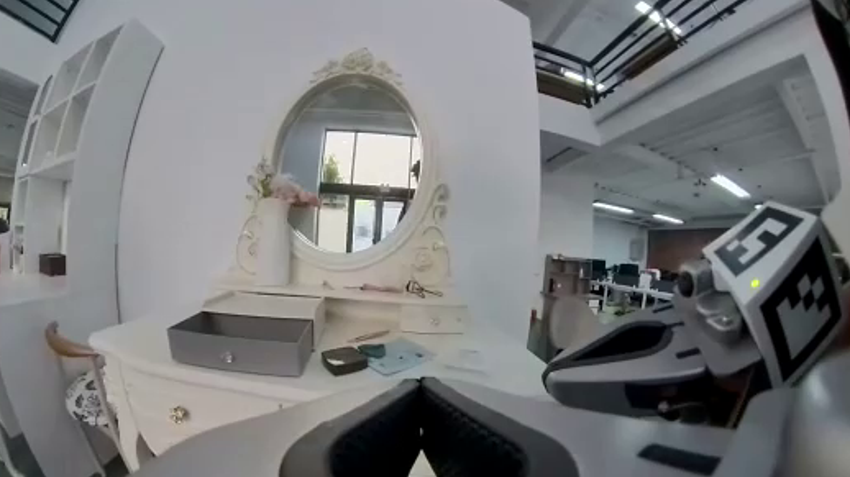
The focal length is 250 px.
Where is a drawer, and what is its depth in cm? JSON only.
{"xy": [427, 318], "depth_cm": 60.9}
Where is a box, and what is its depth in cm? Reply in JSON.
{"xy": [219, 341], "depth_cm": 31.1}
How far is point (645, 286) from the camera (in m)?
4.250
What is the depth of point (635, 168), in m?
2.917
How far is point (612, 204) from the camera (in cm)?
417.8
